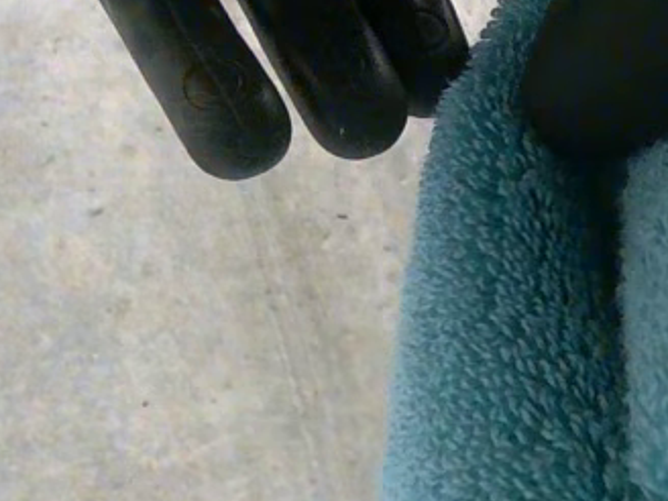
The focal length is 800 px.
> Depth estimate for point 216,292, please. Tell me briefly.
The range from the camera to point 216,292 is 0.75 meters.
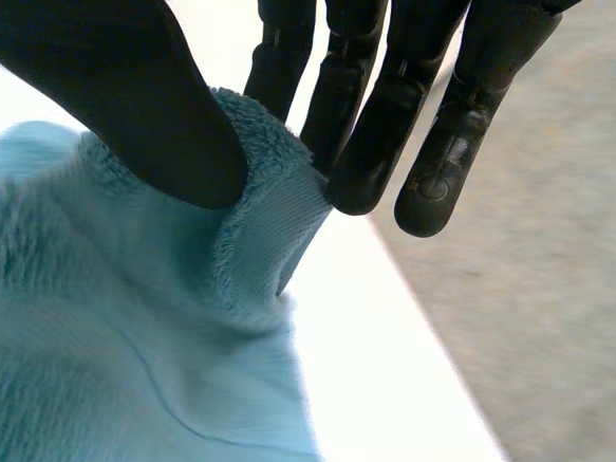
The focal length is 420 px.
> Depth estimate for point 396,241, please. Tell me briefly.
The range from the camera to point 396,241 is 0.76 meters.
